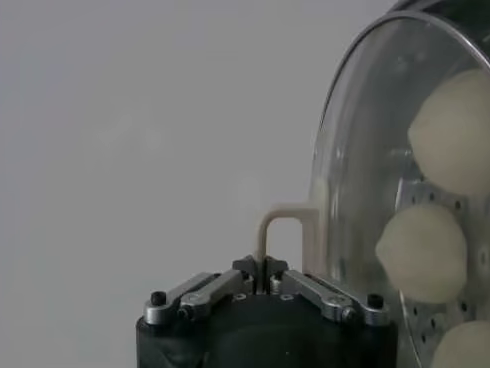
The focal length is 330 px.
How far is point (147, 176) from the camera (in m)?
0.524
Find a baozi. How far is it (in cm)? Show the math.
Position in the image: (421, 252)
Edge pixels: (421, 204), (421, 301)
Size in the image = 301 - 204 = 97 px
Actual size: about 7.2 cm
Distance from the camera = focal length * actual size / size in the image = 330 * 7.2 / 97 = 24.5 cm
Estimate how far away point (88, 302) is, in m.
0.525
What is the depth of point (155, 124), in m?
0.525
